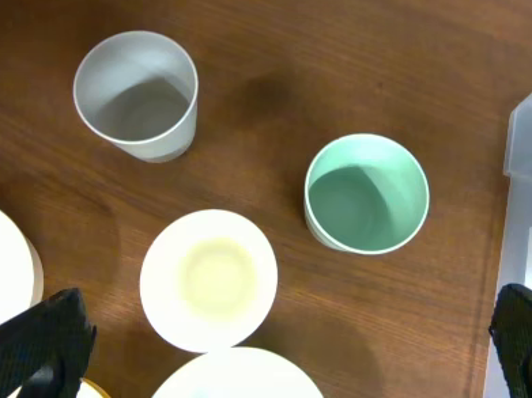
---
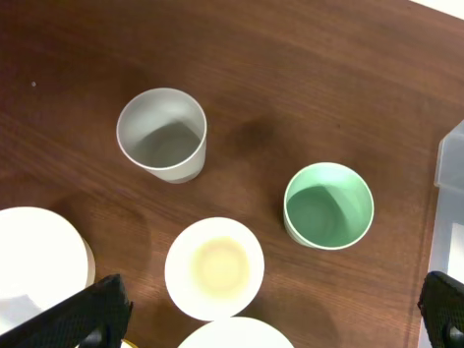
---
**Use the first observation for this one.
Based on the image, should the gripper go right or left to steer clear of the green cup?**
left

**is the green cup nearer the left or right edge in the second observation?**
right

